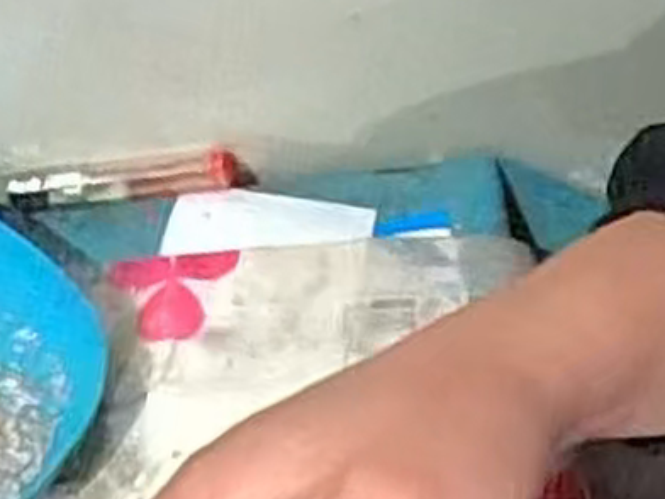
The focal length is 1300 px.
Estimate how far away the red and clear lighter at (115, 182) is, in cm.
50.0
